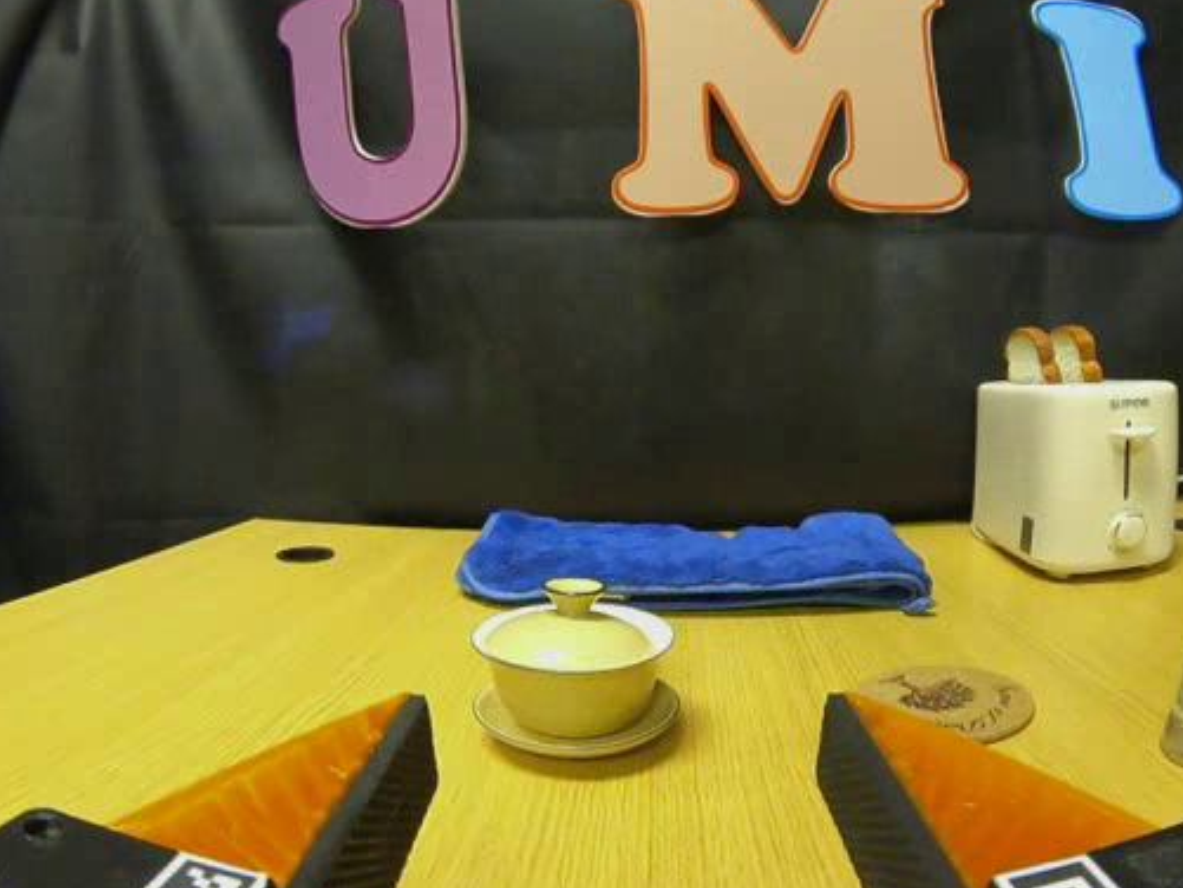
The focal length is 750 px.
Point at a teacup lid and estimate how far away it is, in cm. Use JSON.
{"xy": [565, 636], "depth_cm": 28.3}
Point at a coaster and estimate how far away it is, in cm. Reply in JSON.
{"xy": [974, 702], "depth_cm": 29.7}
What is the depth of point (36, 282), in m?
0.591
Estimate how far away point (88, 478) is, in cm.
62.8
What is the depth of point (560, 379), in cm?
68.2
